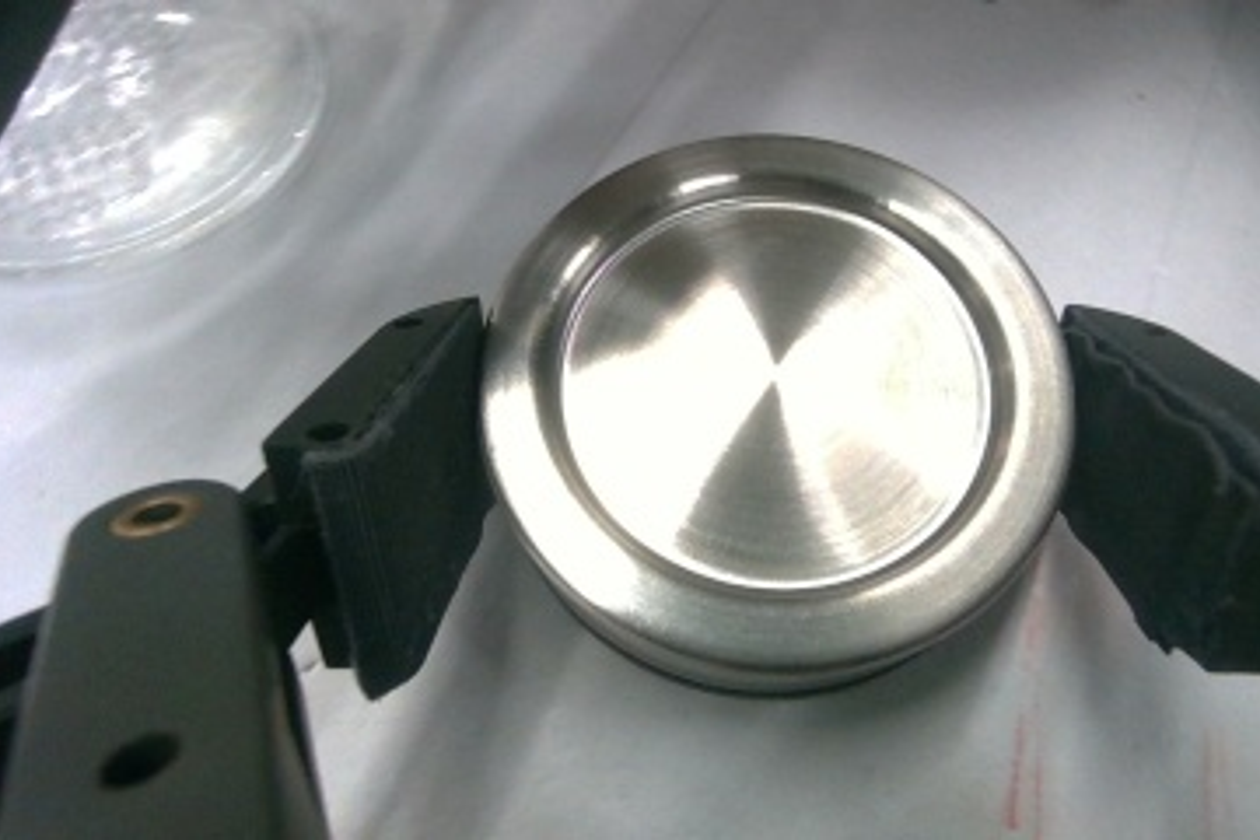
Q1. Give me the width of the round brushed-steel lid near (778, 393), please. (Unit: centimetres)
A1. 6.5 cm

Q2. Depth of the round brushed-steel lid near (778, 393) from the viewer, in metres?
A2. 0.085 m

